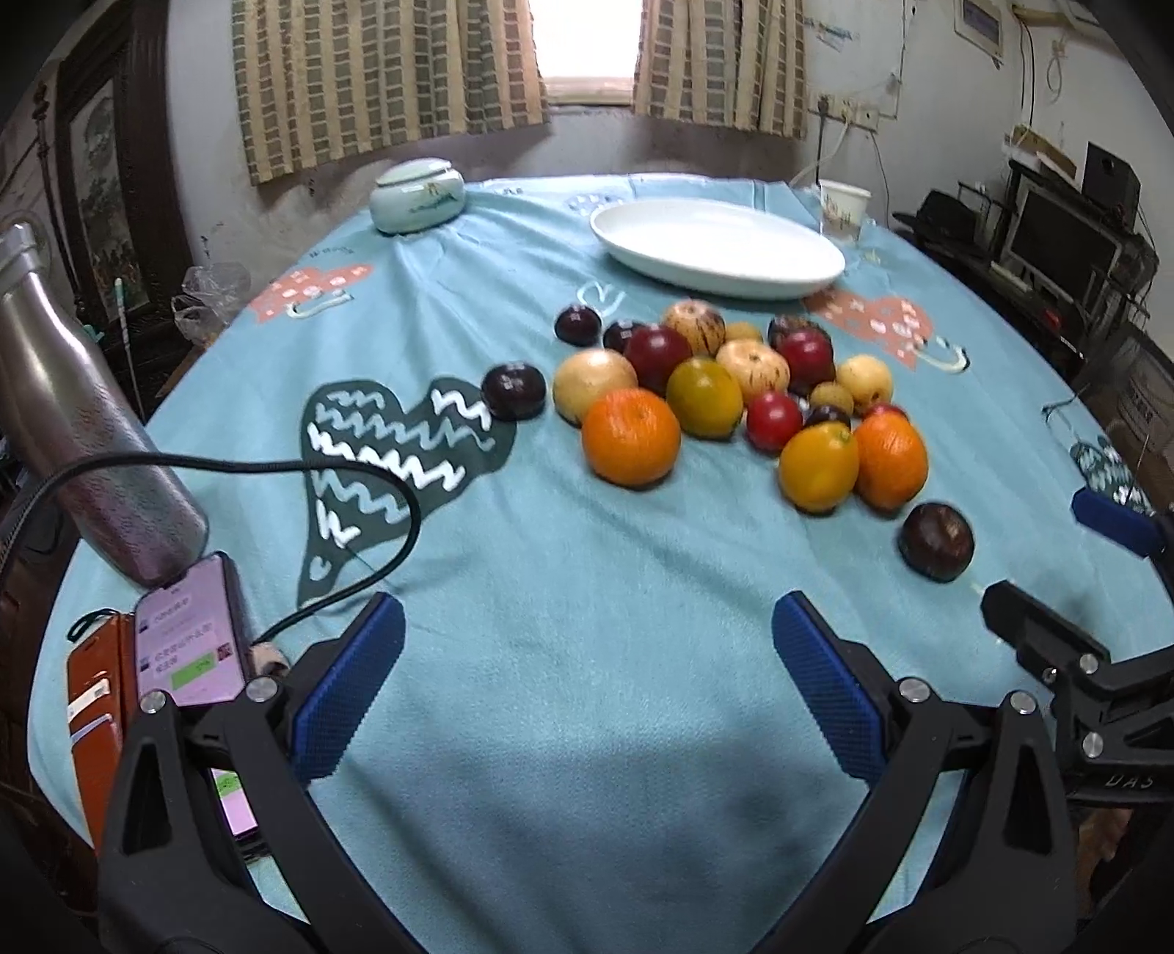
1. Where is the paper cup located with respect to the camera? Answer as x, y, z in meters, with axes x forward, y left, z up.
(0.430, -0.327, 0.330)
